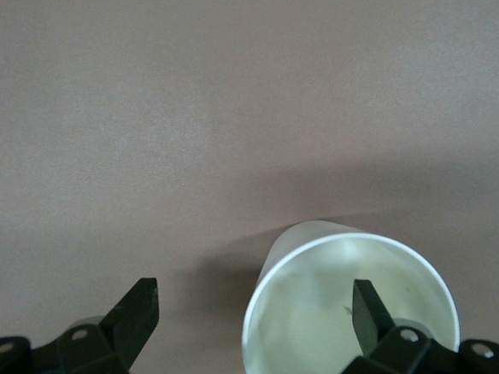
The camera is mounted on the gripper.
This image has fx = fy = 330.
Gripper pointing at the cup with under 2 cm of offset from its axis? No.
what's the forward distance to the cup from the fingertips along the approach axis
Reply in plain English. Something like 1.7 cm.
